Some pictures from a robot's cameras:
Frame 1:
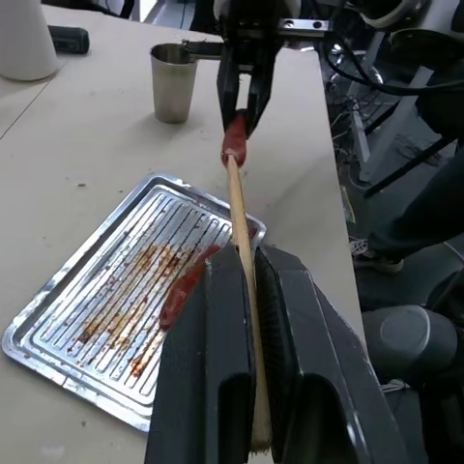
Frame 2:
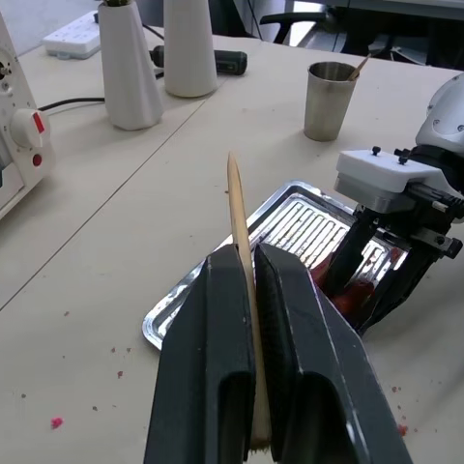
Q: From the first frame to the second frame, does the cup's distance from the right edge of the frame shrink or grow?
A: shrink
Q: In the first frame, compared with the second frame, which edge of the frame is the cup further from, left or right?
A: right
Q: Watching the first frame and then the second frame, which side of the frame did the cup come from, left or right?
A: left
